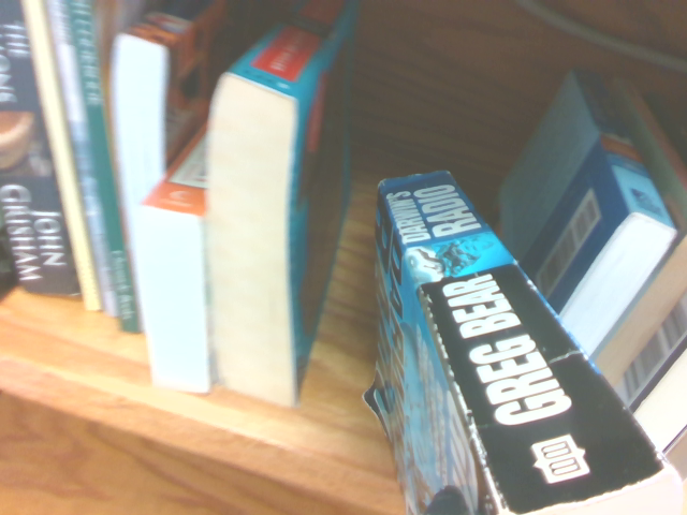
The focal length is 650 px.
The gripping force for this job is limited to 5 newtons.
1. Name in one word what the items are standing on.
Shelf
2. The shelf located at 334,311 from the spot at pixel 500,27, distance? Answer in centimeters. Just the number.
24.4
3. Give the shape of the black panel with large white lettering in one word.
Rectangle
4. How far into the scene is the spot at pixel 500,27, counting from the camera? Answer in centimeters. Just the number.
45.0
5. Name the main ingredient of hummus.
Chickpeas
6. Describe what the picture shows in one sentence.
Several paperback books stand on a wooden shelf, with a blue and black Greg Bear novel closest to the camera.
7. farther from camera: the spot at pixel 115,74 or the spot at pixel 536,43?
spot at pixel 536,43
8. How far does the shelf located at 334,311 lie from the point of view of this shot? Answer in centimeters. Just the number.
33.7
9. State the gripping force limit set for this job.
5 newtons
